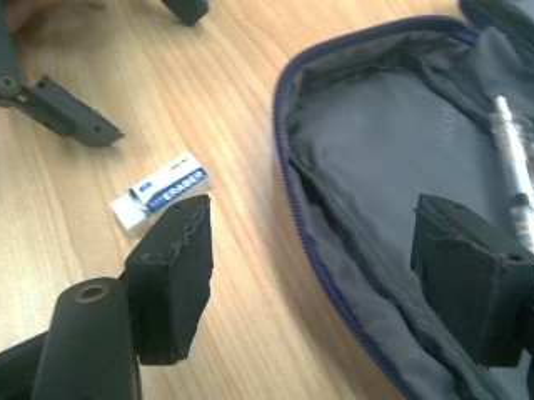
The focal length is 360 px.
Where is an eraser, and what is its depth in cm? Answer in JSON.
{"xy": [161, 194], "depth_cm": 16.2}
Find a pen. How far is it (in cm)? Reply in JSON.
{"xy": [523, 182], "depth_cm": 15.3}
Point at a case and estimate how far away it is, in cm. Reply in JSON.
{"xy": [362, 132], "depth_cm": 17.6}
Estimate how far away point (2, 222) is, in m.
0.169
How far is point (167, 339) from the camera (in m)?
0.069
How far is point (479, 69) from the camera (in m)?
0.183
